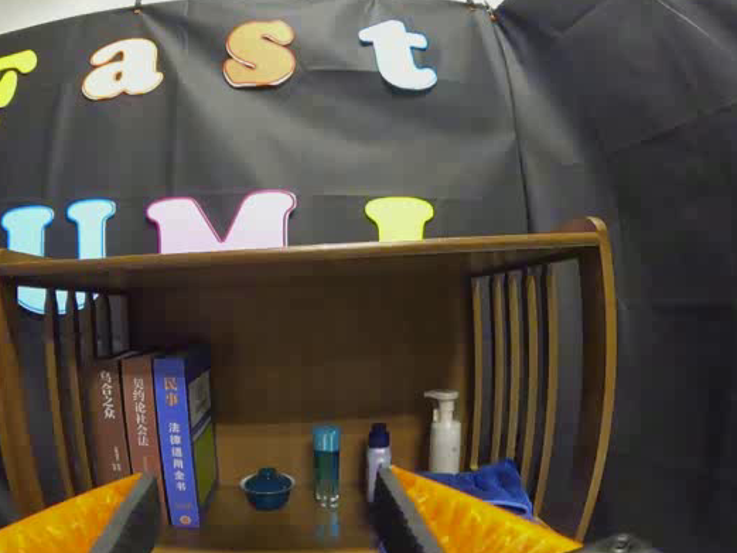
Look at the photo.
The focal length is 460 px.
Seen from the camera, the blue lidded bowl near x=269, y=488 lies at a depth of 54 cm.
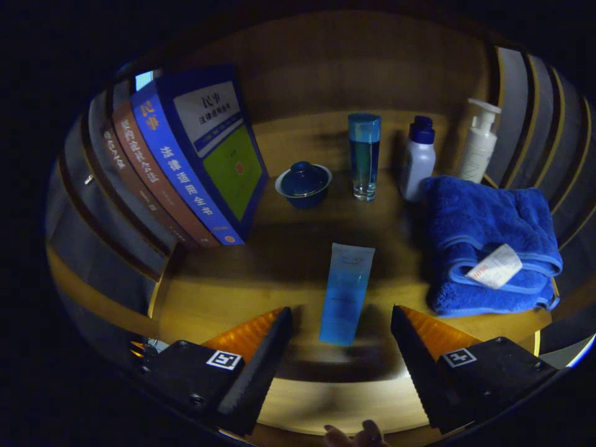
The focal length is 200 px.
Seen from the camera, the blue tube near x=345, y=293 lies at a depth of 18 cm.
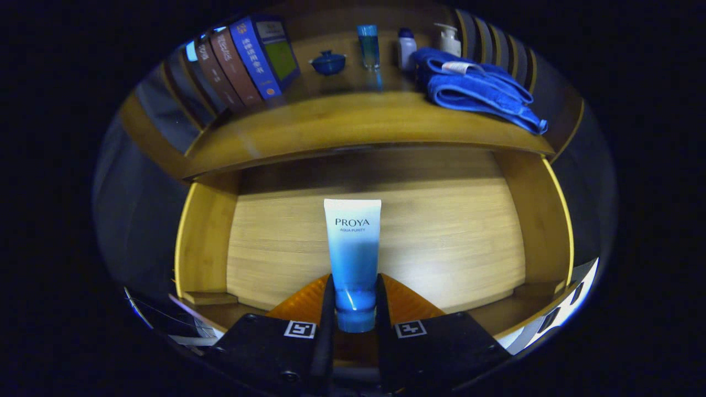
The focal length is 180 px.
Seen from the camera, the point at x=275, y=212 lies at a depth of 26 cm.
